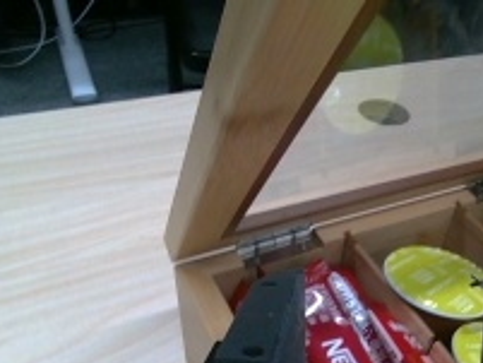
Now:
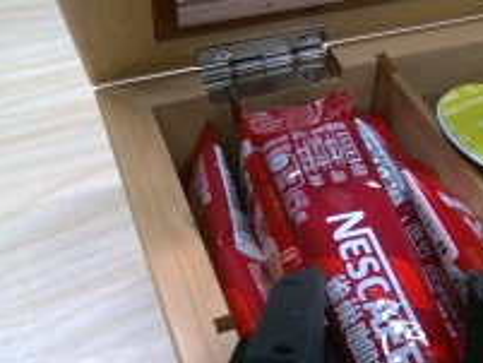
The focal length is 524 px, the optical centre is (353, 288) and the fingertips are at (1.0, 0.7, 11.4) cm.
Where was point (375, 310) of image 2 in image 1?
out of view
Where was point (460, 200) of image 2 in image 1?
[401, 324]
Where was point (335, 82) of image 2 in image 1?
[319, 251]
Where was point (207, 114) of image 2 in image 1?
[242, 276]
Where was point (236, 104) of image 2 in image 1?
[260, 269]
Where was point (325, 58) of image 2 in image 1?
[311, 235]
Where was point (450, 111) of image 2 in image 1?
[392, 268]
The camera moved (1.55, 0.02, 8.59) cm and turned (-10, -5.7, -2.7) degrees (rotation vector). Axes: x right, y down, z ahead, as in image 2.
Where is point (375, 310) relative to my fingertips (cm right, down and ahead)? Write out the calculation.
Same point in image 1: out of view, so can't triangulate
Estimated depth ≈ 9.1 cm
Right of the camera = (x - centre x) * depth / focal length = (375 - 353) * 9.1 / 524 = 0.4 cm
Down from the camera = (y - centre y) * depth / focal length = (310 - 288) * 9.1 / 524 = 0.4 cm
From the fingertips = (right, down, depth) - fingertips = (0.4, 0.4, 9.1) - (1.0, 0.7, 11.4) = (-0.6, -0.3, -2.3) cm
Would closing now pinch that exact spot? maybe
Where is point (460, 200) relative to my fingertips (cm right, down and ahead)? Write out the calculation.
Same point in image 1: (401, 324)
Lens distortion: small
Without the rotation = (401, 324) rotated by (10, 5.7, 2.7) degrees = (455, 236)
Shift in y = 236 - 200 = 36 px
Pixels from centre = 236 - 288 = -52 px
Depth = (focal length * move down - pixels from centre * move ahead) / shift = (524 * 0.02 - (-52) * 8.59) / 36 = (10.48 - (-446.68)) / 36 = 457.16 / 36 = 12.7 cm
Right of the camera = (x - centre x) * depth / focal length = (460 - 353) * 12.7 / 524 = 2.6 cm
Down from the camera = (y - centre y) * depth / focal length = (200 - 288) * 12.7 / 524 = -2.1 cm
From the fingertips = (right, down, depth) - fingertips = (2.6, -2.1, 12.7) - (1.0, 0.7, 11.4) = (1.6, -2.8, 1.3) cm
Would closing now pinch that exact spot? no
